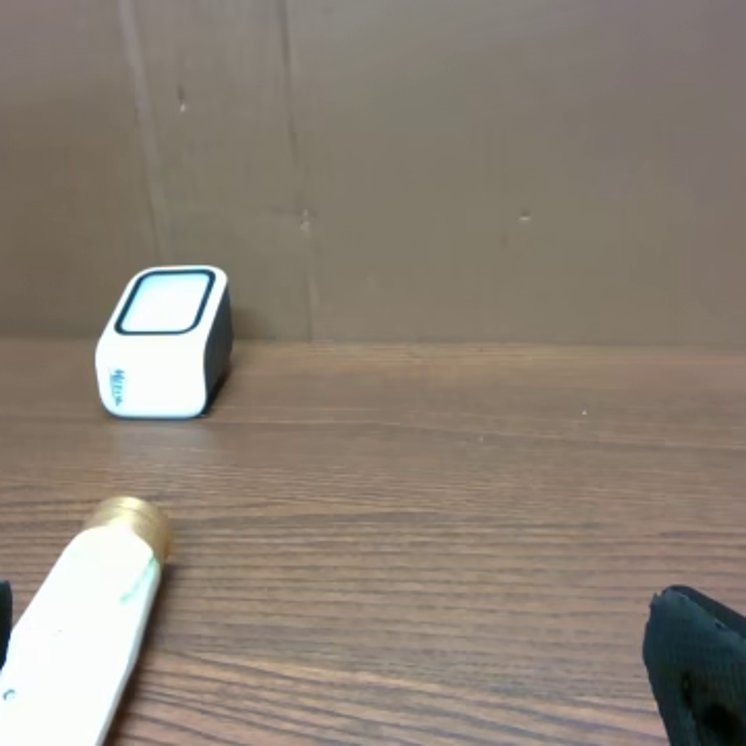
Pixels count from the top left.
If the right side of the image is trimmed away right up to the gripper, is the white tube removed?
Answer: No.
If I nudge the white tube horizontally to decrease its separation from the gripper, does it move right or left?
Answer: Right.
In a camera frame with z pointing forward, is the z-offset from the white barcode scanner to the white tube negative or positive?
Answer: Negative.
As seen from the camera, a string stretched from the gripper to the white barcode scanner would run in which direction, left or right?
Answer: Left.
